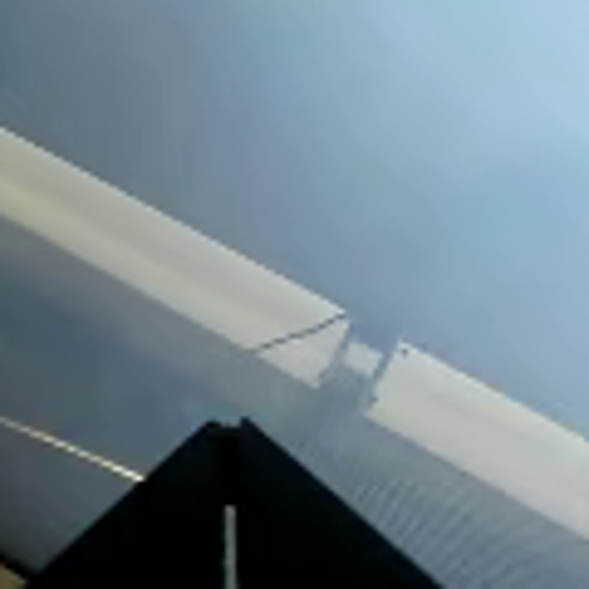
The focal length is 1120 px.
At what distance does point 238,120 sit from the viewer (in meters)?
0.243

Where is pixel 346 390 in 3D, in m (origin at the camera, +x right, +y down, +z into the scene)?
(0.012, 0.022, 0.257)

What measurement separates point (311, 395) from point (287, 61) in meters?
0.076

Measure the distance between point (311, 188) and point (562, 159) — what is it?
51 mm

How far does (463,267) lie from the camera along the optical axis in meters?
0.238

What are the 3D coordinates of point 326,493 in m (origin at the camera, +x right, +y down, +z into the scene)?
(0.004, 0.025, 0.139)

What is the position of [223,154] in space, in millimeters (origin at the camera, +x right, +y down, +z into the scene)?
(-16, -31, 246)

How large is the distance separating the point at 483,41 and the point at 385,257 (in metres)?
0.049

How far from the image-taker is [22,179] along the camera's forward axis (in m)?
0.265

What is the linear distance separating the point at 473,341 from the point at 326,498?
11.2 centimetres

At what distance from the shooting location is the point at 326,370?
10.10 inches

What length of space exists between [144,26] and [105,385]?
0.295 feet

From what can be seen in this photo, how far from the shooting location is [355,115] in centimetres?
23.5

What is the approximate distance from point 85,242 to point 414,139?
8.3 cm

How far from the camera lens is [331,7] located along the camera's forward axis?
0.754 feet

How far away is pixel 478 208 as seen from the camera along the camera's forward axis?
0.233 metres

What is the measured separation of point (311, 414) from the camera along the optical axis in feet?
0.860

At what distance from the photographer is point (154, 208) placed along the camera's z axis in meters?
0.256
